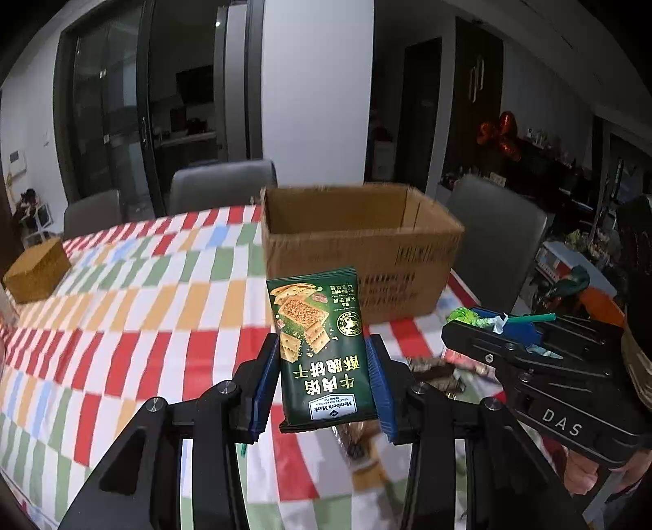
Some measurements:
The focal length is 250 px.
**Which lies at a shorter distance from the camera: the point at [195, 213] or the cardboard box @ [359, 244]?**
cardboard box @ [359, 244]

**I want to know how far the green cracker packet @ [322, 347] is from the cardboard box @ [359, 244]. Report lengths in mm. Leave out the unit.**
149

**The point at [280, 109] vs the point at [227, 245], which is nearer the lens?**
point at [227, 245]

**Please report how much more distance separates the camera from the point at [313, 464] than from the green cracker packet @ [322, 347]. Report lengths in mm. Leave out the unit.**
80

